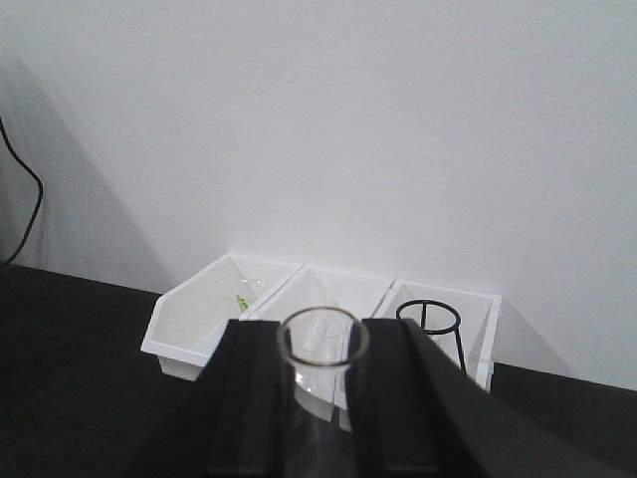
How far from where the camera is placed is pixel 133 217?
98.3cm

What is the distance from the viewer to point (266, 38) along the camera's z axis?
750 millimetres

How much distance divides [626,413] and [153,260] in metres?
0.836

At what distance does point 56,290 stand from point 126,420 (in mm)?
505

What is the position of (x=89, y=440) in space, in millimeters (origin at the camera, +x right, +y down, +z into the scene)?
(-295, 278, 636)

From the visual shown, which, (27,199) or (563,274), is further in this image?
(27,199)

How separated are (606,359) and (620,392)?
0.047 meters

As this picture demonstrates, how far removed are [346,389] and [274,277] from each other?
782 mm

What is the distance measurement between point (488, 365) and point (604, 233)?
9.69 inches

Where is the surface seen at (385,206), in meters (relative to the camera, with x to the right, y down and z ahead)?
(0.103, -0.027, 0.760)

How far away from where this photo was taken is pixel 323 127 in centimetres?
75.9

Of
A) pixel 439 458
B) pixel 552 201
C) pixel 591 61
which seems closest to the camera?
pixel 439 458

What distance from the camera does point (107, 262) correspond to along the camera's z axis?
105.3 centimetres

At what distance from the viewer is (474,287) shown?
745 mm

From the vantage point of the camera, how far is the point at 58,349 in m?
0.838

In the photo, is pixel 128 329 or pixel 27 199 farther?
pixel 27 199

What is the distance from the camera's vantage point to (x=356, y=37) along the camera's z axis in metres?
0.696

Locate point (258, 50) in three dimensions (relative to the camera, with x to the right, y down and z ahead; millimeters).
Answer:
(-94, -269, 762)

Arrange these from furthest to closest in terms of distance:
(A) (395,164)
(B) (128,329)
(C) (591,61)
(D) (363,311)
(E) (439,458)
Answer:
(B) (128,329), (D) (363,311), (A) (395,164), (C) (591,61), (E) (439,458)

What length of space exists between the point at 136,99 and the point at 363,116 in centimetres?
42.8

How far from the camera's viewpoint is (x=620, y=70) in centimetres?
58.7

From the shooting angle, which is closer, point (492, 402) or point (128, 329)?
point (492, 402)

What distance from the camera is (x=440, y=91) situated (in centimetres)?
67.5
